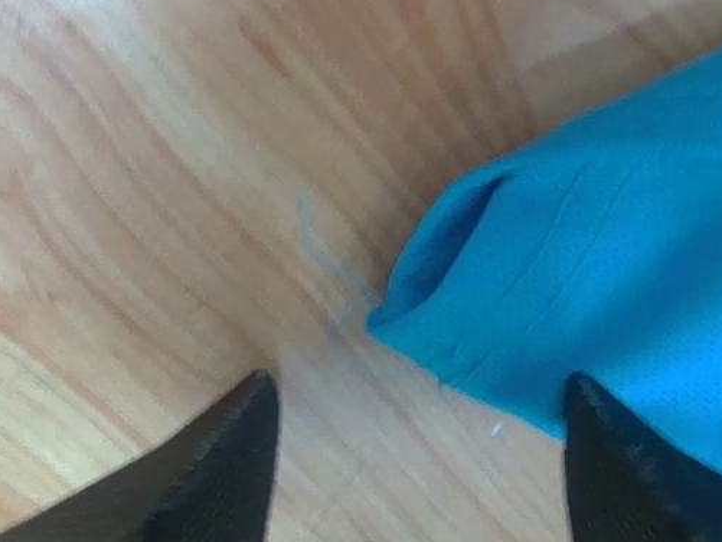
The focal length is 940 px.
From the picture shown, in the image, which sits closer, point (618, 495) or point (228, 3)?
point (618, 495)

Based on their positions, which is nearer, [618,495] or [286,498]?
[618,495]

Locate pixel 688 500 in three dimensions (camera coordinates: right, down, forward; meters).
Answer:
(0.032, 0.023, 0.090)

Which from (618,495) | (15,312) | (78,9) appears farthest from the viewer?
(15,312)

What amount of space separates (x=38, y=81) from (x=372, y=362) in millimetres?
65

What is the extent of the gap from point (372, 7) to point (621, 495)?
0.071m

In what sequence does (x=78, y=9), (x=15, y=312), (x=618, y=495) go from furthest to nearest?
(x=15, y=312), (x=78, y=9), (x=618, y=495)

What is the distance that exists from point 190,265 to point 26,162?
0.027m

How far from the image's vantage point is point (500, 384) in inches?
5.84

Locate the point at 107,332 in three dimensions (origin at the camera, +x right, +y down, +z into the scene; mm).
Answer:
(-39, 10, 148)

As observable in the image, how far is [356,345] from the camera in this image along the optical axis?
0.151 meters

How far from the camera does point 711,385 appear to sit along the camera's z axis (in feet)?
0.488

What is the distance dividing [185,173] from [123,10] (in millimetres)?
24

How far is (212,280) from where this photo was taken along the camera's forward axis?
0.144m

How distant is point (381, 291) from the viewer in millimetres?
146

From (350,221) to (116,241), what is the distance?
35 millimetres

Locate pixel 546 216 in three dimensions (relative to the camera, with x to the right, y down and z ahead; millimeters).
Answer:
(28, -8, 137)

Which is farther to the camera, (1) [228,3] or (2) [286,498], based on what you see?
(2) [286,498]

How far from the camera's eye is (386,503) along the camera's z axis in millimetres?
166

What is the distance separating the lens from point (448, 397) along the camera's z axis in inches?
6.16

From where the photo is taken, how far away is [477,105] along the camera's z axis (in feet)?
0.437

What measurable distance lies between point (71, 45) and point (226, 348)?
2.01 inches

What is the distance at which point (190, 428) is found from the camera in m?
0.119
